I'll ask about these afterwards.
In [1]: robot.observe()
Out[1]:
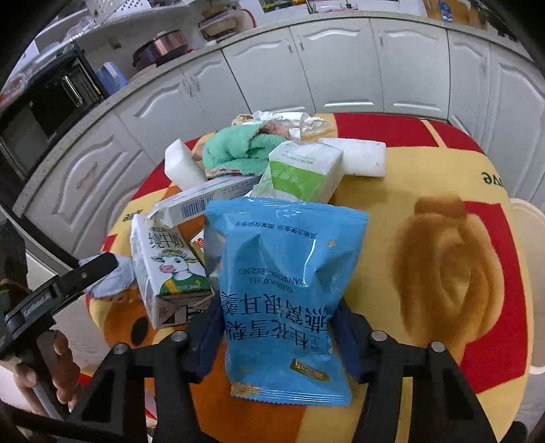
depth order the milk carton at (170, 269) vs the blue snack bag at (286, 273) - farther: the milk carton
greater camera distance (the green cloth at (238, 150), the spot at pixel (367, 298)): the green cloth at (238, 150)
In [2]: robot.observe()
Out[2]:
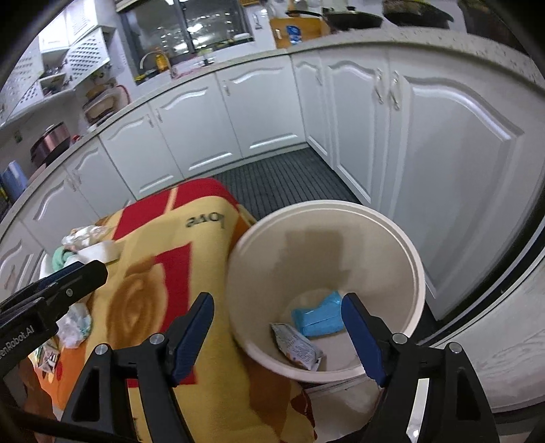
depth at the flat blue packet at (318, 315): 42.0 centimetres
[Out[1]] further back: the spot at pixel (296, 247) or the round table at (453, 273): the round table at (453, 273)
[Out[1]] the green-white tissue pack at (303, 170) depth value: 13.3 centimetres
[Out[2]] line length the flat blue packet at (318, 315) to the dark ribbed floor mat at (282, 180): 93.2 centimetres
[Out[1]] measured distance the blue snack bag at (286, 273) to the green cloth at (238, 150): 15.0 centimetres
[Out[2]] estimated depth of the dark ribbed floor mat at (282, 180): 119.6 centimetres
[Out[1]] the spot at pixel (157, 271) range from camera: 12.7 centimetres
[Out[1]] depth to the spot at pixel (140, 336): 15.9 centimetres
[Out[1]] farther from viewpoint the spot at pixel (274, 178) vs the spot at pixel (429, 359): the spot at pixel (274, 178)
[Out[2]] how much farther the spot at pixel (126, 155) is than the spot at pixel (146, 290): 91.9 centimetres
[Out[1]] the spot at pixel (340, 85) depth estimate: 97.0 centimetres
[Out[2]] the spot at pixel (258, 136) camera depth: 129.5 centimetres
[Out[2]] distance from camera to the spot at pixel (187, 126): 112.3 centimetres
